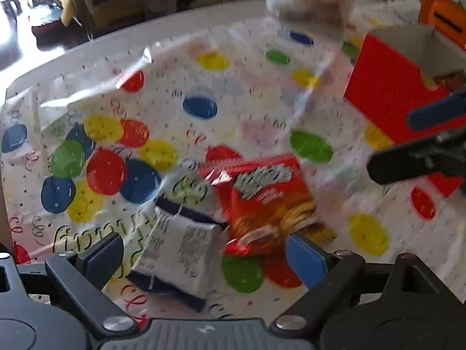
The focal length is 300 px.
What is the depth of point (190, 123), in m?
0.338
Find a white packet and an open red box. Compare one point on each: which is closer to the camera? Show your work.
White packet: at (179, 250), depth ≈ 22.7 cm
Open red box: at (390, 88), depth ≈ 30.5 cm
Comparison: 22.7 < 30.5
Closer: white packet
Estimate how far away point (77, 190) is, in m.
0.276
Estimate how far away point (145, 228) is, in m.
0.250
